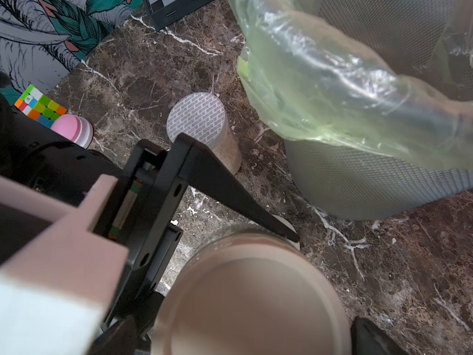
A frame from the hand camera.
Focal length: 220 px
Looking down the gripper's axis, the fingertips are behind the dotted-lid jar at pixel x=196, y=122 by 0.25 metres.
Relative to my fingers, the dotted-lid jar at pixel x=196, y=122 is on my left.
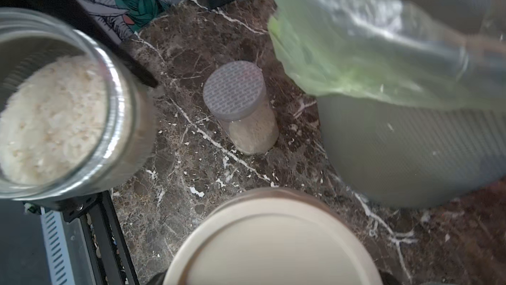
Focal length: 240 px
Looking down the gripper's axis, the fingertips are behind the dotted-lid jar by 0.24 metres.
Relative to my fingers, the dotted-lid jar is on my left.
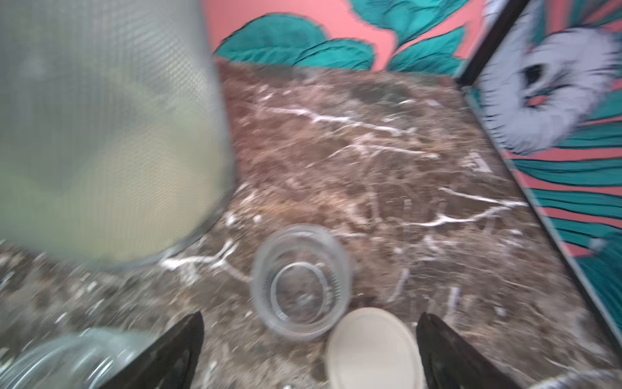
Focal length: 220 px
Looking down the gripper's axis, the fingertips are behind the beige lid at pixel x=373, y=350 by 0.05 metres.
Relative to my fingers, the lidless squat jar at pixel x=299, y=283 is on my left.
